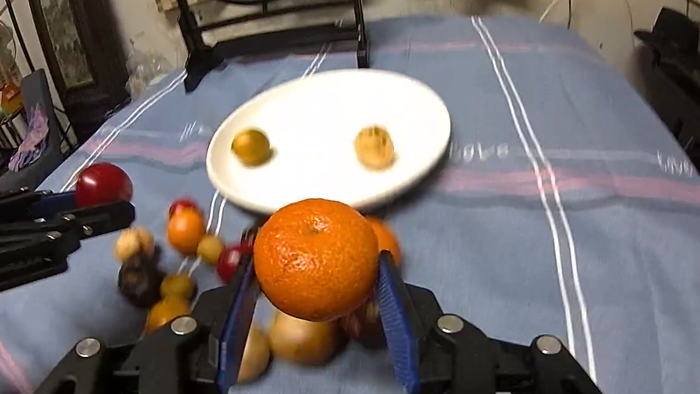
[request] Before I do anything, I need to know how wide the mandarin orange located at (316,258) is.
[reply] 1.6 in
[request] The mandarin orange located at (316,258) vs the plate located at (323,100), which is nearer the lens?
[reply] the mandarin orange
